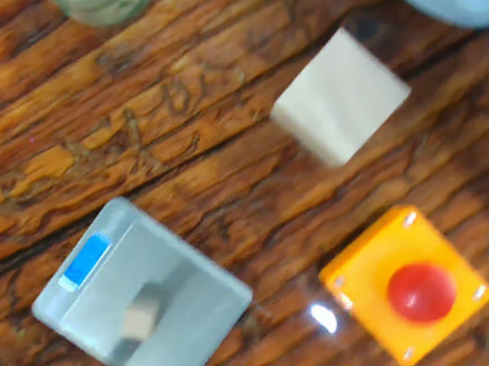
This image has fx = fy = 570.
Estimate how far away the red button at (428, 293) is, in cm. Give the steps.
Real size ≈ 3.9 cm
Endpoints: (388, 293), (455, 293)
Apparent size = 455 - 388 = 67 px
Depth = focal length · real size / apparent size = 570 · 3.9 / 67 = 33.2 cm
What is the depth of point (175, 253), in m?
0.411
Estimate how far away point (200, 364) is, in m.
0.418
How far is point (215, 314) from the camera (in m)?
0.416
